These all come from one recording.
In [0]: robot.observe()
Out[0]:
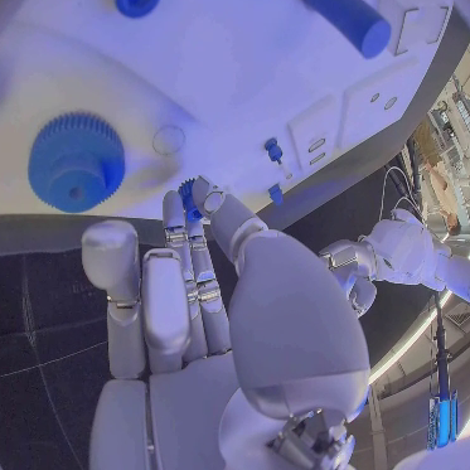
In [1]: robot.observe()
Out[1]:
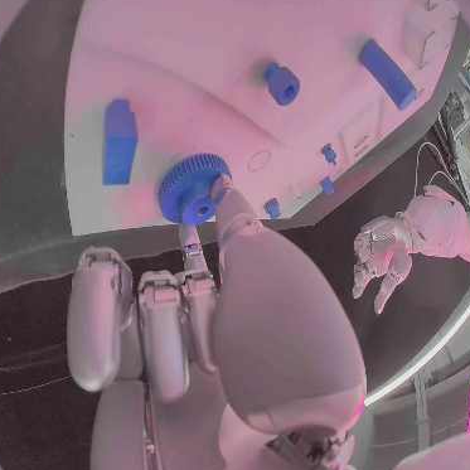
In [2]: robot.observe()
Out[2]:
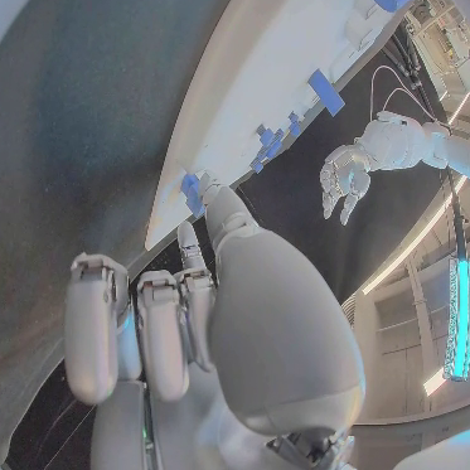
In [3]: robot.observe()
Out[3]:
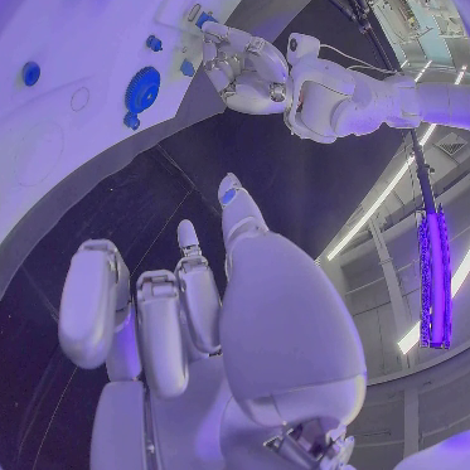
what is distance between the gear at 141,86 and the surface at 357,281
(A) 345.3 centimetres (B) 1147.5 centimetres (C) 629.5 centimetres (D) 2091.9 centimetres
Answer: A
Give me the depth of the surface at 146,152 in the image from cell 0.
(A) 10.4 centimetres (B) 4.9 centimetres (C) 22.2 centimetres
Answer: A
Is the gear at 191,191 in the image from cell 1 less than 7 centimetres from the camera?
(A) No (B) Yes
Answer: A
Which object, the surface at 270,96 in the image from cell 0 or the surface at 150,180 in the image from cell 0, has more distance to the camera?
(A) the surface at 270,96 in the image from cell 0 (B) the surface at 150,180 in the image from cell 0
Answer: B
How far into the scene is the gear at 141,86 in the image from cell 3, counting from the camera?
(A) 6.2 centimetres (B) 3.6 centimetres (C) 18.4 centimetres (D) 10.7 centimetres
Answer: C
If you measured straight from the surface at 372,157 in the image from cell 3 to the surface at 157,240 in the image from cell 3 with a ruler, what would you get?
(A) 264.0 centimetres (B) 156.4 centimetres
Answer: B
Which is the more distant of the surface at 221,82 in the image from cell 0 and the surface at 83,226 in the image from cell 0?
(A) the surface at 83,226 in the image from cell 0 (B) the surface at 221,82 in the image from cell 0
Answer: A
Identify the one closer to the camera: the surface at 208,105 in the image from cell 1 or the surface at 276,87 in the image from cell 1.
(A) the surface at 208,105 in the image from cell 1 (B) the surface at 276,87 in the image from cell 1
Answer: B
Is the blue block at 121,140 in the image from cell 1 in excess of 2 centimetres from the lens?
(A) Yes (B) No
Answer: A
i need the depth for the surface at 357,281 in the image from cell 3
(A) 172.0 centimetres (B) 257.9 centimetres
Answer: B
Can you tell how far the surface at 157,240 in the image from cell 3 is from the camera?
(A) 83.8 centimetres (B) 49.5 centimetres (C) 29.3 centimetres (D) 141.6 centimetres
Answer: A
